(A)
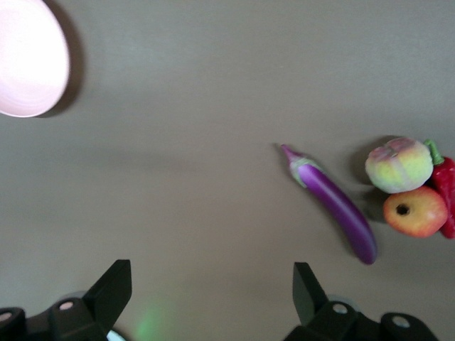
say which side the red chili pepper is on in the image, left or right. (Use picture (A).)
right
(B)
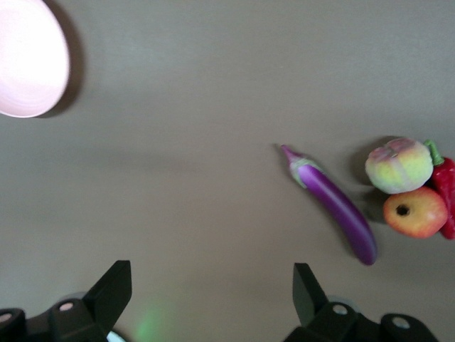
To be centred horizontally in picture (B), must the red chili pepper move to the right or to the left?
left
